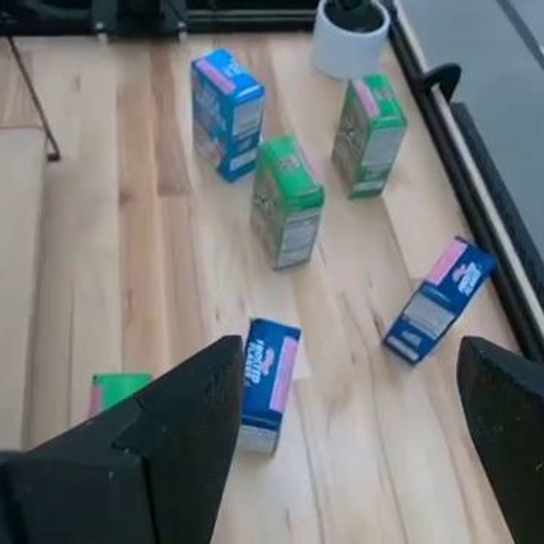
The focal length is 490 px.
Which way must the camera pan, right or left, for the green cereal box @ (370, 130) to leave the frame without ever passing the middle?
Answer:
left
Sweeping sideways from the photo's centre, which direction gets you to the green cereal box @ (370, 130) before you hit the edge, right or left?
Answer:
right
